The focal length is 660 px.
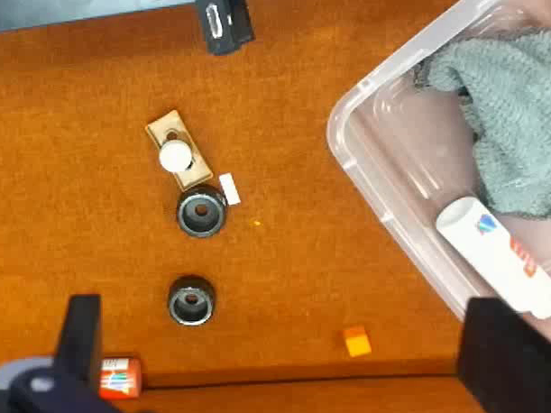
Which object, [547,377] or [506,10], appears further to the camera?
[506,10]

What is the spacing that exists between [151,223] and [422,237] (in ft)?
1.028

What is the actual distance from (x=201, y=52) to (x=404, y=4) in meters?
0.217

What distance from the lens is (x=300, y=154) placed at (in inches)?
30.79

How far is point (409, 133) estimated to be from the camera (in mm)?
772

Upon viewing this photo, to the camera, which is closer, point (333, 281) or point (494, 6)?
point (494, 6)

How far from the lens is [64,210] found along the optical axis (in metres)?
0.792

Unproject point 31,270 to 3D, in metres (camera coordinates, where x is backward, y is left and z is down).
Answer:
(-0.816, 0.315, 0.082)

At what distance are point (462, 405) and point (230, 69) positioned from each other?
1.591ft

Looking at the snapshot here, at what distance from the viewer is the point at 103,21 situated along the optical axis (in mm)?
726

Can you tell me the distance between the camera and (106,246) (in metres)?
0.810

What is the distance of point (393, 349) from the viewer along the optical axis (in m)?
0.872

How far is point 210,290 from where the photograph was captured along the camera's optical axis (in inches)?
32.62

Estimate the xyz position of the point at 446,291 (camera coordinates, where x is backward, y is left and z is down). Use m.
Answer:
(-0.705, -0.170, 0.087)

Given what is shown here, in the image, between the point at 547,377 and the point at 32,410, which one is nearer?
the point at 32,410

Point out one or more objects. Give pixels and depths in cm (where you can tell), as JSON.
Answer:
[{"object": "clear plastic bin", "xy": [401, 240]}, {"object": "white round knob", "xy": [177, 156], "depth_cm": 73.8}, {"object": "white bottle", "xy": [491, 253], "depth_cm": 76.5}, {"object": "orange cube", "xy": [355, 343], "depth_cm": 85.2}, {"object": "grey cloth", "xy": [515, 118], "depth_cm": 71.0}]

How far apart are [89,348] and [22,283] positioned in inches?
29.90

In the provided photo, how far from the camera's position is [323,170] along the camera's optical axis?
2.591ft
